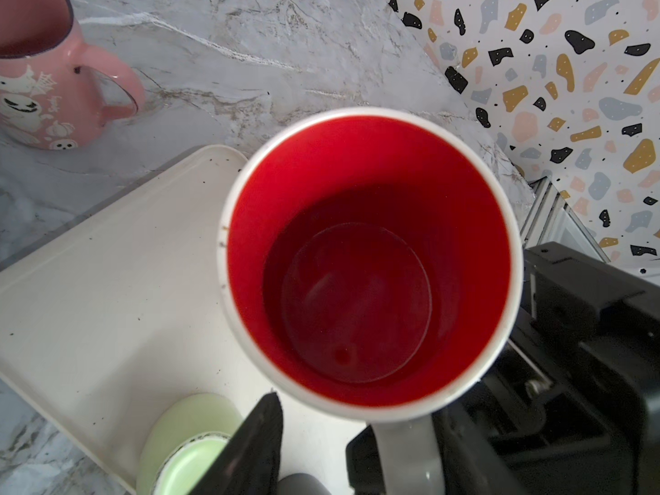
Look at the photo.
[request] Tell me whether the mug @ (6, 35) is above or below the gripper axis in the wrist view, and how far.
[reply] 11.4 cm up
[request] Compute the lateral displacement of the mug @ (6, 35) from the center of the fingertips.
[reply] 28.2 cm left
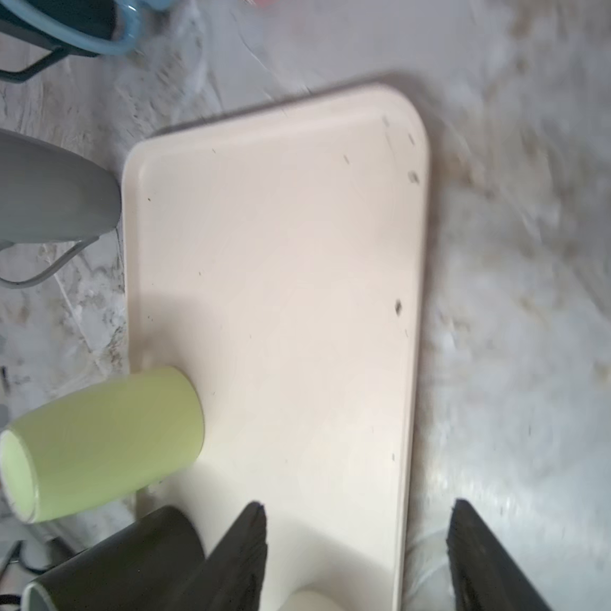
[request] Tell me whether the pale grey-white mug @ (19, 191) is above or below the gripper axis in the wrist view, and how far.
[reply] 4.6 cm up
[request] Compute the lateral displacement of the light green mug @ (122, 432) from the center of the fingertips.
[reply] 15.5 cm left
